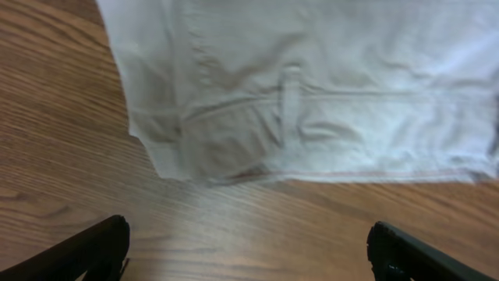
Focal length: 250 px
need to line the fingers up with the cloth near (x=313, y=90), which way, left or right?
=> Right.
What forward advance puts the fingertips level with the cloth?
=> 119 millimetres.
